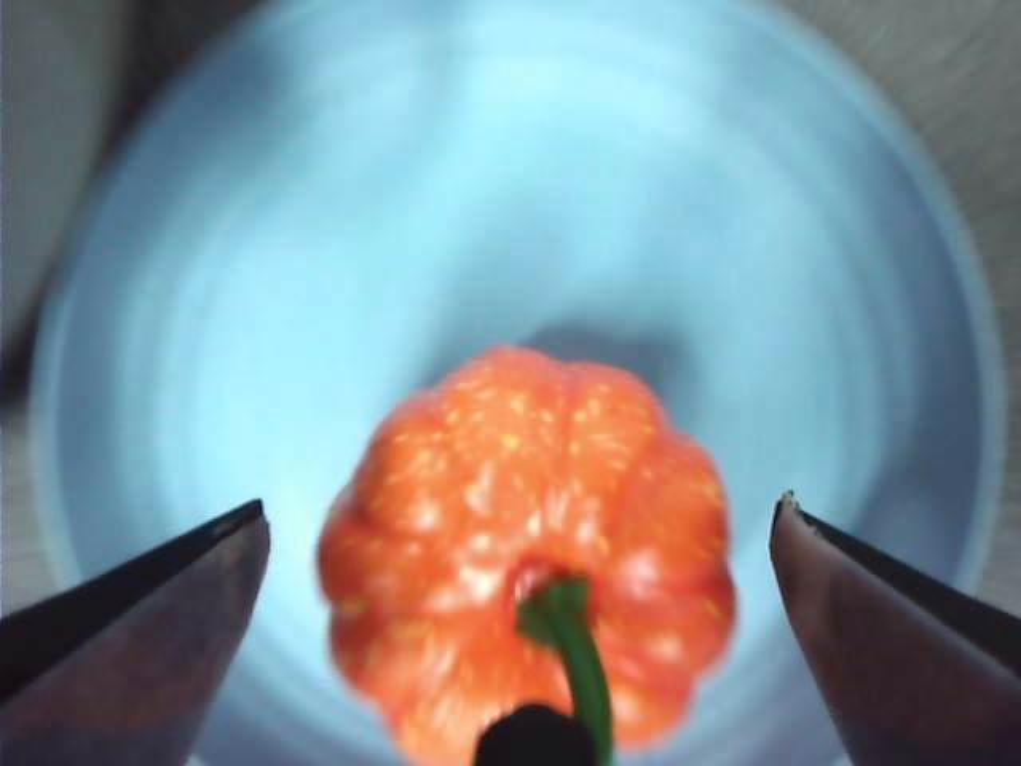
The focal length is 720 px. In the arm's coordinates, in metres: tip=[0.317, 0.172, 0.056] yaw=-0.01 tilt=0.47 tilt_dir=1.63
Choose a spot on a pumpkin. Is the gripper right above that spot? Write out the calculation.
Pumpkin: at (525, 543)
Spot straight below the gripper: (522, 519)
Offset right in the image ≈ 0.001 m
Offset up in the image ≈ -0.003 m
Image right, in the arm's axes = (cos(yaw), sin(yaw)) = (cos(-0.01), sin(-0.01)) = (1.000, -0.010)
Image up, in the arm's axes = (-sin(yaw), cos(yaw)) = (0.010, 1.000)
Move = offset right × image right + offset up × image up = 0.001 × (1.000, -0.010) + (-0.003) × (0.010, 1.000) = (0.001, -0.003) m
Target = tip + move = (0.317, 0.172) + (0.001, -0.003) = (0.318, 0.169) m
Length of the move = √(0.001² + (-0.003)²) = 0.003 m
Lined up (within 0.02 m)? 0.003 < 0.02, so yes
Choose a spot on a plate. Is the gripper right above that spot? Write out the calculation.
Plate: at (480, 206)
Spot straight below the gripper: (522, 519)
Offset right in the image ≈ -0.012 m
Offset up in the image ≈ 0.072 m
Image right, in the arm's axes = (cos(yaw), sin(yaw)) = (cos(-0.01), sin(-0.01)) = (1.000, -0.010)
Image up, in the arm's axes = (-sin(yaw), cos(yaw)) = (0.010, 1.000)
Move = offset right × image right + offset up × image up = -0.012 × (1.000, -0.010) + 0.072 × (0.010, 1.000) = (-0.011, 0.072) m
Target = tip + move = (0.317, 0.172) + (-0.011, 0.072) = (0.306, 0.244) m
Length of the move = √((-0.011)² + 0.072²) = 0.073 m
Lined up (within 0.02 m)? 0.073 ≥ 0.02, so no
